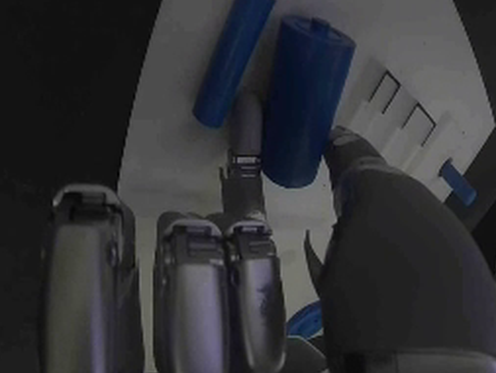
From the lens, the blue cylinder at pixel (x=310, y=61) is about 3.9 inches away.
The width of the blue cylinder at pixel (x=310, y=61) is 1.2 inches.
